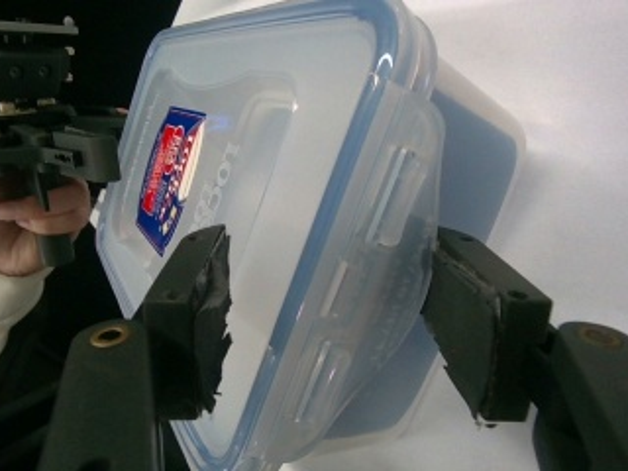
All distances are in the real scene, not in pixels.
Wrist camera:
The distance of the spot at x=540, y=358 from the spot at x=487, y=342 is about 0.8 cm.
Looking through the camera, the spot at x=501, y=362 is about 7.0 cm away.
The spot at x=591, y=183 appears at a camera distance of 12.6 cm.
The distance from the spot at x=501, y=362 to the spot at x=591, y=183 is 8.2 cm.
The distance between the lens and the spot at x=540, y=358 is 6.7 cm.
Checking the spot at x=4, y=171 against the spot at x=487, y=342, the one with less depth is the spot at x=487, y=342.
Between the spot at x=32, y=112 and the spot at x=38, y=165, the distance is 5.4 cm.
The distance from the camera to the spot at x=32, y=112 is 26.2 cm.
